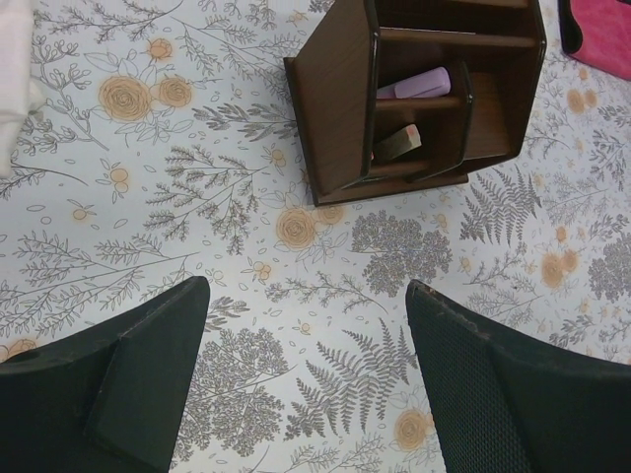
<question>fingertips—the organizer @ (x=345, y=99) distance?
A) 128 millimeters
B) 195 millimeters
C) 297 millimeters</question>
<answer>B</answer>
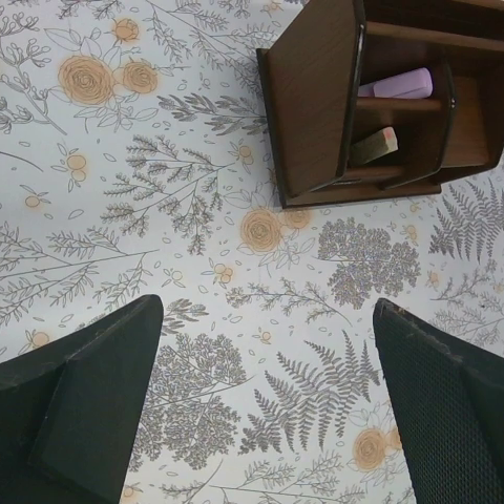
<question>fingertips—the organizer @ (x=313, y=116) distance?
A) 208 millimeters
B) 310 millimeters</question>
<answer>A</answer>
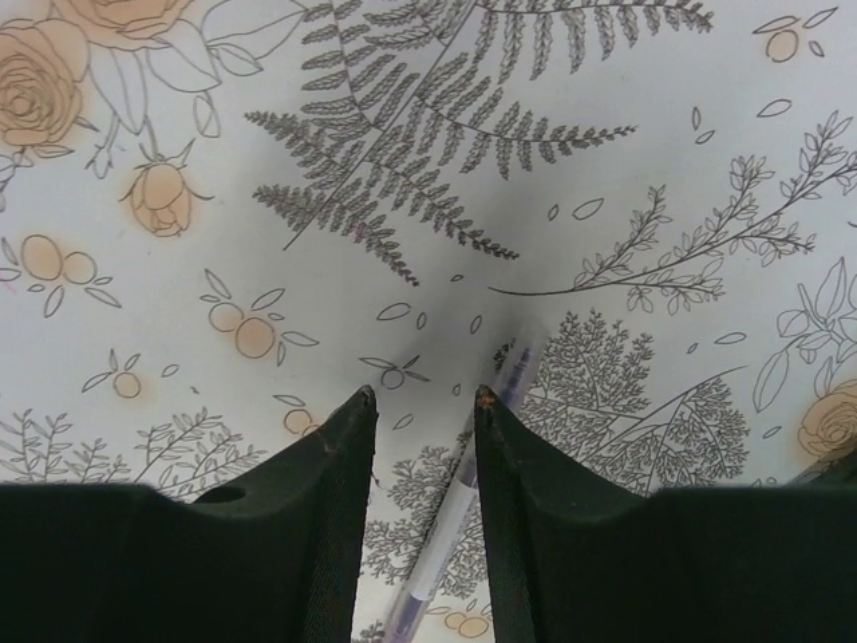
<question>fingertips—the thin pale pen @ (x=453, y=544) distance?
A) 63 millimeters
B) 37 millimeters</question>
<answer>A</answer>
